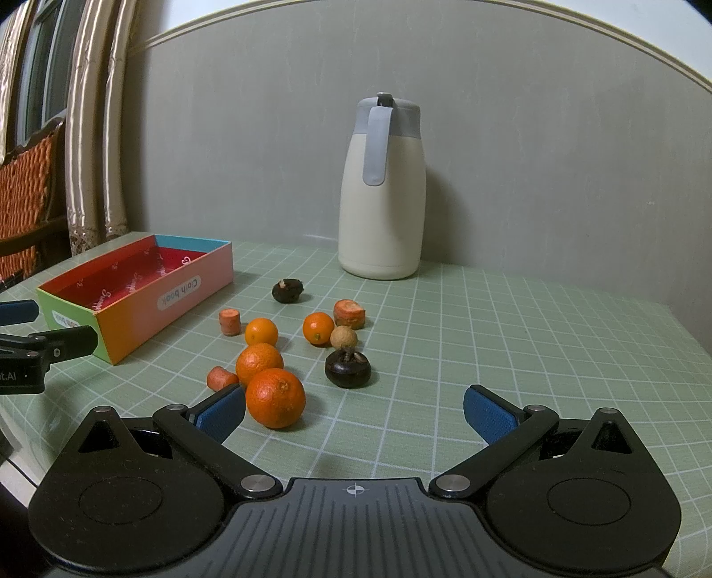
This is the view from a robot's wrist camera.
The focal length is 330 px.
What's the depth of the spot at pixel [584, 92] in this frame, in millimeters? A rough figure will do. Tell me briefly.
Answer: Its depth is about 395 millimeters.
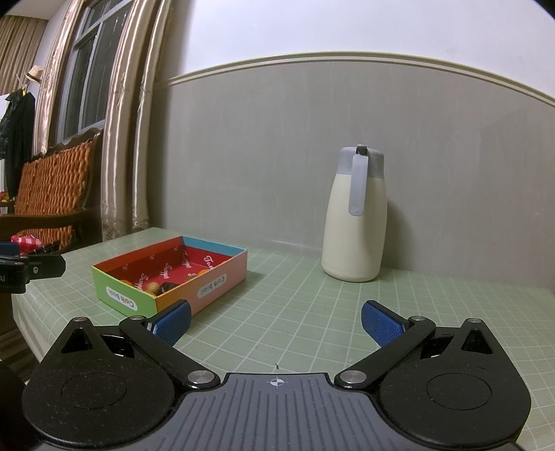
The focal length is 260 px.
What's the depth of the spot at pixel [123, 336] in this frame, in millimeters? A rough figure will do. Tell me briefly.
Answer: Its depth is about 76 millimeters.
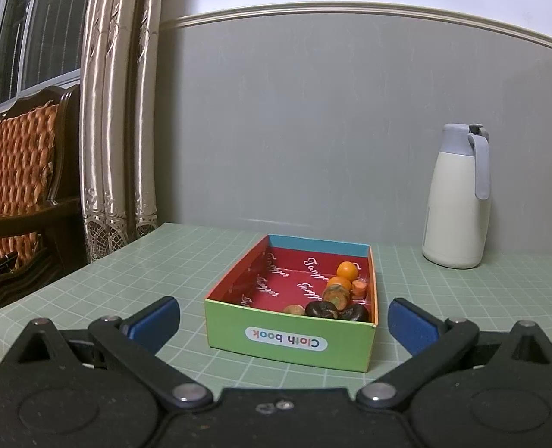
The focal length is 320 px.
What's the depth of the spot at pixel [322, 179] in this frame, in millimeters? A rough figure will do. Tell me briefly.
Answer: Its depth is about 716 millimeters.
